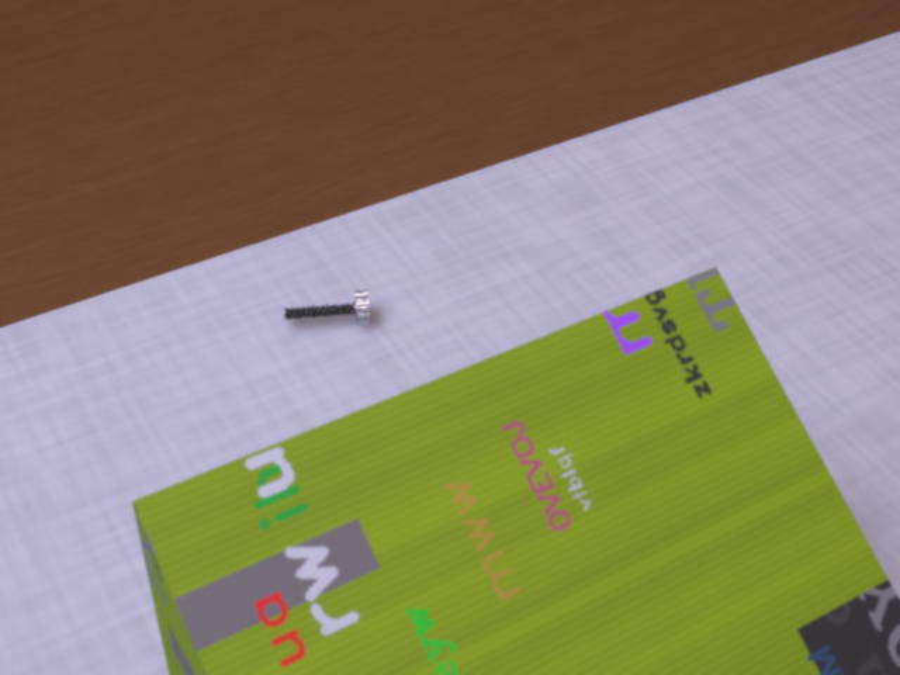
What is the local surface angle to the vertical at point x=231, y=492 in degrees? 60 degrees
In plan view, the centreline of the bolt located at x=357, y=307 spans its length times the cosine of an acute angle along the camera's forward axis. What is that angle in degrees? 81 degrees
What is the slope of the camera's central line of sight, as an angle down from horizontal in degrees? 43 degrees
